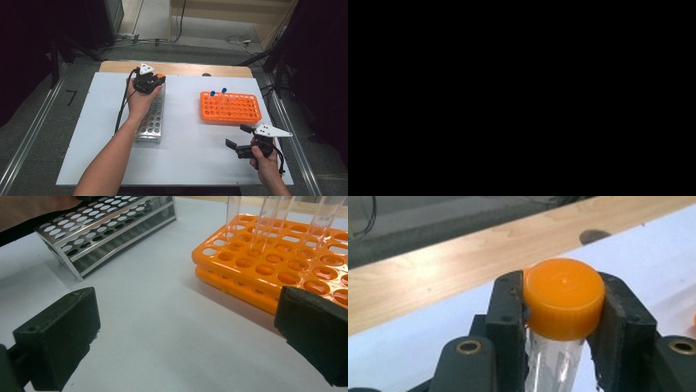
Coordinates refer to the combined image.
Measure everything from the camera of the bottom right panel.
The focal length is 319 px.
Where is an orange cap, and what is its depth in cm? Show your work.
Position in the image: (562, 297)
Edges: (524, 299), (604, 299)
Size in pixels = 604 - 524 = 80 px
Actual size ~ 2.2 cm
Distance = focal length * actual size / size in pixels = 319 * 2.2 / 80 = 8.8 cm
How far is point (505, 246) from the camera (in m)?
0.368
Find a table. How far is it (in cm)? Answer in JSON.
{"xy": [361, 294], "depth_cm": 29.8}
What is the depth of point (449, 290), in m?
0.312
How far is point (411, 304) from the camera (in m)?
0.294
